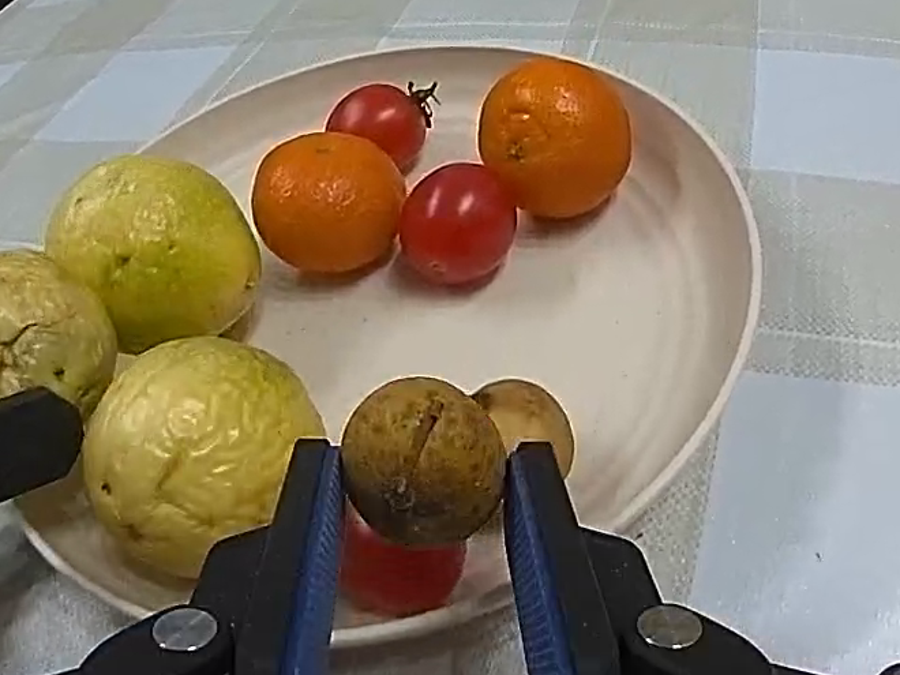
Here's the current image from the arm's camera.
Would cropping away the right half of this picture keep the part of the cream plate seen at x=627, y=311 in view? no
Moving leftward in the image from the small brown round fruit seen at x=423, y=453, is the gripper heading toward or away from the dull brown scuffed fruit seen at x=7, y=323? toward
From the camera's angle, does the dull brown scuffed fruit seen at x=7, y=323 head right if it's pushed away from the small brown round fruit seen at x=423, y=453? no
